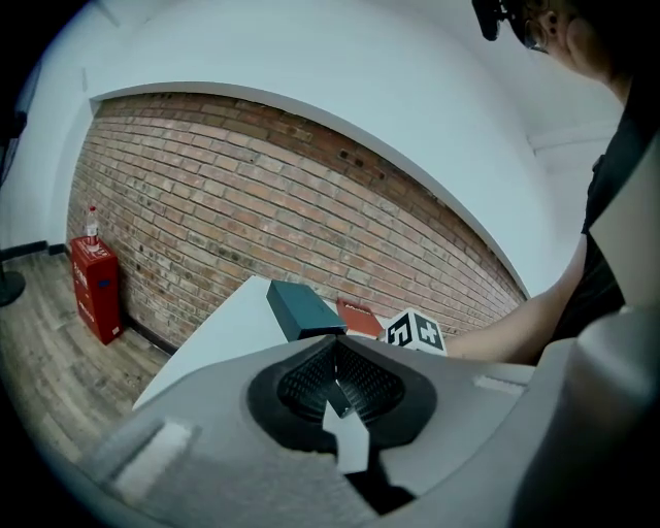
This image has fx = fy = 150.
Need the farther of point column 447, row 162 and point column 306, row 374 from the camera.
Point column 447, row 162.
Pick the farther one: point column 435, row 185 or point column 407, row 245.
Point column 407, row 245.
What is the distance between the camera and point column 322, row 369 (cm)?
8.0 cm.
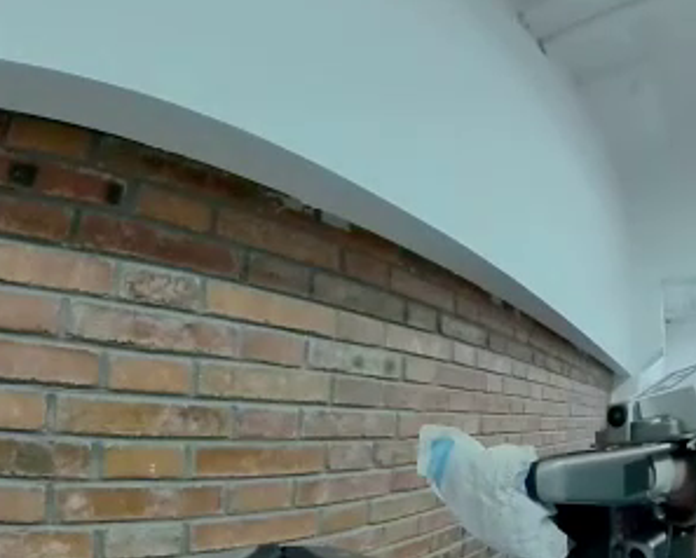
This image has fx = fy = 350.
Need the farther of point column 591, row 395 and point column 392, row 158 from the camera.
Point column 591, row 395.
Pick the farther one: point column 333, row 245 or point column 33, row 221.
Point column 333, row 245.
What is the distance between the camera and point column 36, row 320 (cm)?
31.4 cm.
